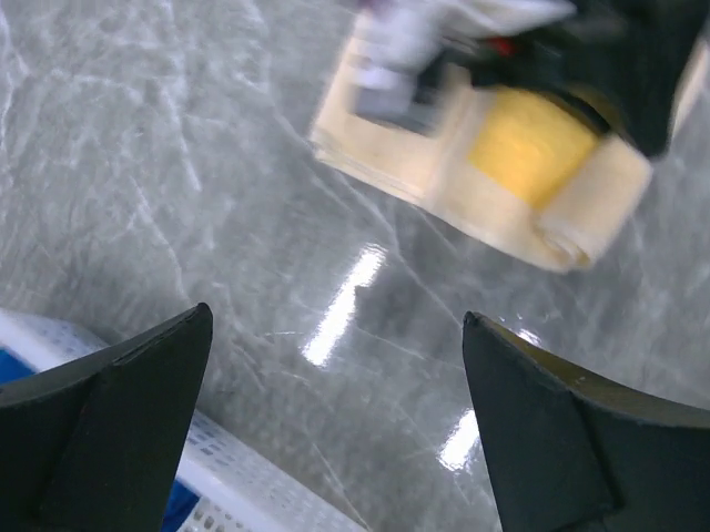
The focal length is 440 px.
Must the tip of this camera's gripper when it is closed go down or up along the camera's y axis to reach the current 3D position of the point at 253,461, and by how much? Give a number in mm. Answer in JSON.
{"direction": "down", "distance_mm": 102}

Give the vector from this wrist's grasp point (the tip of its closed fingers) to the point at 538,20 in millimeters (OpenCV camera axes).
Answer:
(75, -111, 12)

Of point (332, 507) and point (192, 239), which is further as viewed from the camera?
point (192, 239)

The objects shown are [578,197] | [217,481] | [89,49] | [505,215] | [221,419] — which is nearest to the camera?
[217,481]

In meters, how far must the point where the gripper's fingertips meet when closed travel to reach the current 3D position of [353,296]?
0.142

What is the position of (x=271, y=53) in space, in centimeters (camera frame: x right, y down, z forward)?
(-5.8, -15.2, 30.4)

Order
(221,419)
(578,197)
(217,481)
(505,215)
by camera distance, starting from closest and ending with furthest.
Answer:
(217,481) → (578,197) → (505,215) → (221,419)

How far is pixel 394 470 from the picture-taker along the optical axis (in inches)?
11.24

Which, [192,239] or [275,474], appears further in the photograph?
[192,239]

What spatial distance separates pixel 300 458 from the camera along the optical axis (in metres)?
0.297

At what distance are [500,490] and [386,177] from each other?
214 millimetres

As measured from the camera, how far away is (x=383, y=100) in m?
0.162

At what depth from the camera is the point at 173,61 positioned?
12.51 inches

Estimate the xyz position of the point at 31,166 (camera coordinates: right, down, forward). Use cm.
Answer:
(-25.4, -8.1, 33.9)

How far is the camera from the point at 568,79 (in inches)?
6.89

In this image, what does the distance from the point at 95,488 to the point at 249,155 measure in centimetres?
25.6

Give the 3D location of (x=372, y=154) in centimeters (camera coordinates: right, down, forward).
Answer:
(1.3, -7.6, 29.0)

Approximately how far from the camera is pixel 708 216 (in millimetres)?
254

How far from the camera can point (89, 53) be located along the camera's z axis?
331mm

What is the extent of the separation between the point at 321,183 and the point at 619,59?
0.179 metres

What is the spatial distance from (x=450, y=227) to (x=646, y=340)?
0.444 feet

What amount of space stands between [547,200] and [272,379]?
0.695 feet

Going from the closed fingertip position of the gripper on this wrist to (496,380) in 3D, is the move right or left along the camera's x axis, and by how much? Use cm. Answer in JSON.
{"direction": "right", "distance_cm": 4.3}

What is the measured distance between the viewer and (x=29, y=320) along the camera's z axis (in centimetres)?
23.8

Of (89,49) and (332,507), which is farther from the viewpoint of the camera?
(89,49)

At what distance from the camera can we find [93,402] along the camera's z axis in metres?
0.081

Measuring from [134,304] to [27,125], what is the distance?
17.0cm
